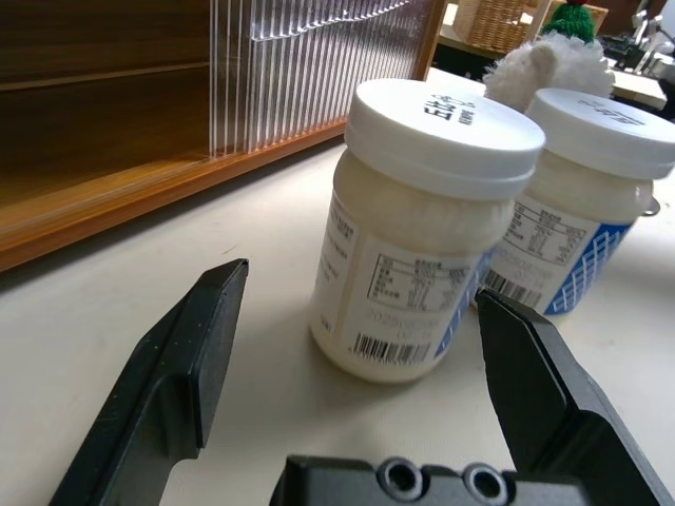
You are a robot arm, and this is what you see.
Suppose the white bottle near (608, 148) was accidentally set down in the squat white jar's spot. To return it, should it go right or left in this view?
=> right
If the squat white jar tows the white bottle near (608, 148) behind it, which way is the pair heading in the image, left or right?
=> left
